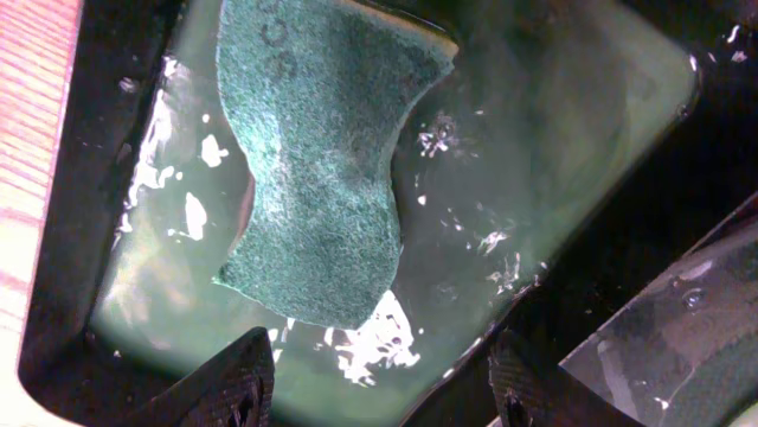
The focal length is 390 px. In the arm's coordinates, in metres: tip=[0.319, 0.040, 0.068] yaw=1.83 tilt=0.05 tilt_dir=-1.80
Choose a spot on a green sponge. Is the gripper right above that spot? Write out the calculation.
Green sponge: pixel (329, 67)
Where the gripper would land: (386, 232)
Gap right in the image ≈ -0.019 m
Gap up in the image ≈ 0.062 m
Image right, in the arm's axes = (cos(yaw), sin(yaw)) = (cos(1.83), sin(1.83)) = (-0.256, 0.967)
Image up, in the arm's axes = (-sin(yaw), cos(yaw)) = (-0.967, -0.256)
Move = gap right × image right + gap up × image up = -0.019 × (-0.256, 0.967) + 0.062 × (-0.967, -0.256) = (-0.055, -0.034) m
Target = tip + move = (0.319, 0.040) + (-0.055, -0.034) = (0.264, 0.006) m
Distance to move = √((-0.055)² + (-0.034)²) = 0.065 m
Lined up (within 0.02 m)? 0.065 ≥ 0.02, so no
